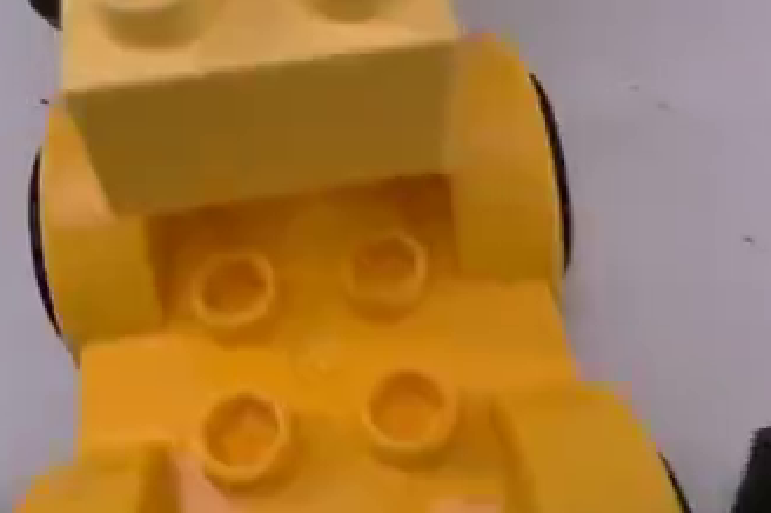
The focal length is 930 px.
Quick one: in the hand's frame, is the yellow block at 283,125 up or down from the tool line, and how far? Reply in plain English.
Offset is 0.040 m up.
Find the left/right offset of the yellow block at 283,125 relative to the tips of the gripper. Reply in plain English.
Maybe 0.007 m to the left.
